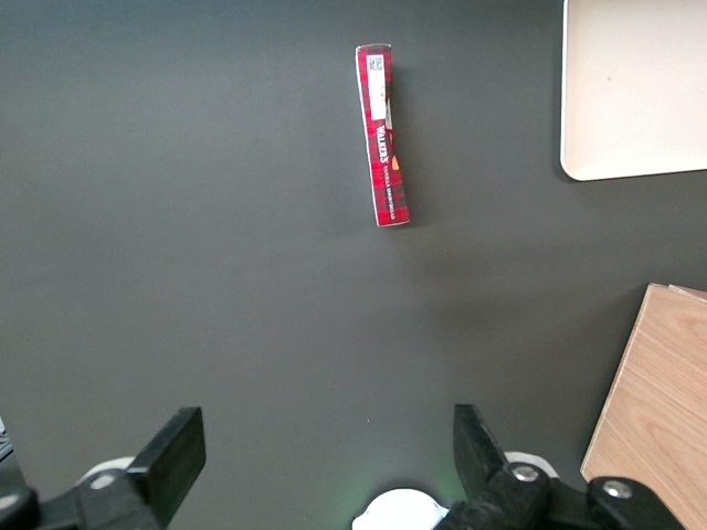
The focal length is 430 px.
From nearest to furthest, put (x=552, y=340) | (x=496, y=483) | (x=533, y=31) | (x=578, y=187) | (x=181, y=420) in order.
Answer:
(x=496, y=483)
(x=181, y=420)
(x=533, y=31)
(x=578, y=187)
(x=552, y=340)

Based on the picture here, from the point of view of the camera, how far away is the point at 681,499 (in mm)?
532

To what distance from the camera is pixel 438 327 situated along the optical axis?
2.248 feet

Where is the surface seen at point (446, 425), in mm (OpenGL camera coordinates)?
(154, -264, -729)

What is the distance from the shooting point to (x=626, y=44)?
1.901 ft

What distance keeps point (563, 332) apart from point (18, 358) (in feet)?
2.948

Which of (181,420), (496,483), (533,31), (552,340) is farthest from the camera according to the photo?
(552,340)

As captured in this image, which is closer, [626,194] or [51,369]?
[626,194]

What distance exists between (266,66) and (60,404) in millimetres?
657

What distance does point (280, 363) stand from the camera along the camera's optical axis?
2.313 feet

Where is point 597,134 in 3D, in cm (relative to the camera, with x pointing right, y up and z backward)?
(34.4, 19.5, -60.8)

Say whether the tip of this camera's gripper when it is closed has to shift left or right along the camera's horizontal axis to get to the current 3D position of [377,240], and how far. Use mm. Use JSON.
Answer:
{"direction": "right", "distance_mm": 43}

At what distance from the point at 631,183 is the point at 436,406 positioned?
457mm

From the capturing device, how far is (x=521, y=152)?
0.617m

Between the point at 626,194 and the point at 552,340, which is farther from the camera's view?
the point at 552,340

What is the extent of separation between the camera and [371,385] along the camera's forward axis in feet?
2.338

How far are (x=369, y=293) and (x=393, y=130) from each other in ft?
0.805

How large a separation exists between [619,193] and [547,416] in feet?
1.243

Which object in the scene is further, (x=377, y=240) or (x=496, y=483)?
(x=377, y=240)

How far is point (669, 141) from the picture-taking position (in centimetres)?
60.9

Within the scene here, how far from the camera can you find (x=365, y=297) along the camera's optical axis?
26.56 inches

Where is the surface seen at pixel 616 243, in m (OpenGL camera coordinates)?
(0.396, 0.042, -0.647)

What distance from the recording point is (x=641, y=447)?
60.6 centimetres

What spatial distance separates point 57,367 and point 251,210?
43.2 centimetres

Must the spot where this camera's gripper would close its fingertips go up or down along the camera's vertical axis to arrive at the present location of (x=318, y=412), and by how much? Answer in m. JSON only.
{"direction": "down", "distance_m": 0.188}

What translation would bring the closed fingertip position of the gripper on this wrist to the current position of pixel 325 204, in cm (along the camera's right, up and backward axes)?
(-3.5, 15.1, -47.7)

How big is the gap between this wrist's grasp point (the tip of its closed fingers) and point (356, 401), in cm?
58.1
